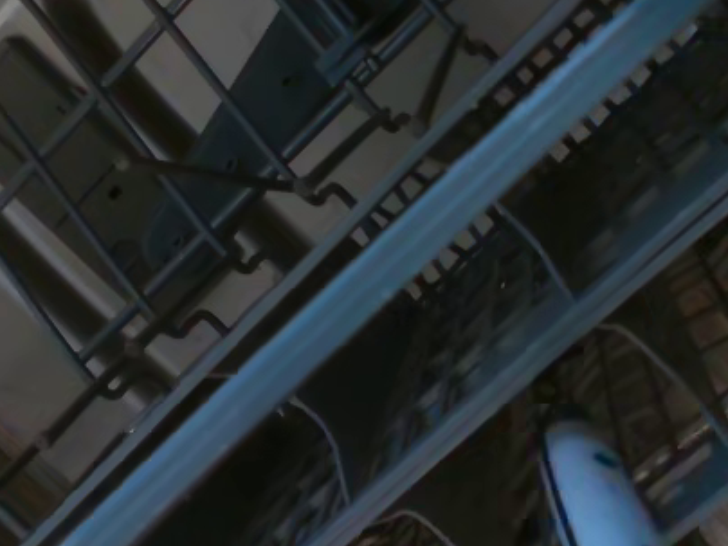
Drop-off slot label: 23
For this image, determine the depth of the spot at (x=404, y=496). Report lengths in m. Reply in plain English.
Along the camera's viewing axis, the spot at (x=404, y=496) is 0.231 meters out.
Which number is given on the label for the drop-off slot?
The drop-off slot is labelled 23.
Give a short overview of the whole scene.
This is a dim, bluish close-up that looks like the inside of a dishwasher. A wire rack fills the upper left, and a long dark basket with lattice sides runs diagonally across the view. A pale, rounded object with a dark end is at the lower right.
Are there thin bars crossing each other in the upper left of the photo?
Yes, thin bars cross each other there.
Distance between the spot at (x=669, y=406) and the grey cutlery basket at (x=498, y=280) please
Report lengths in m. Reply in plain English.
The actual distance between the spot at (x=669, y=406) and the grey cutlery basket at (x=498, y=280) is close to 0.051 meters.
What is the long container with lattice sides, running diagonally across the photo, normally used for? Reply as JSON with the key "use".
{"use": "holding cutlery while it is washed"}
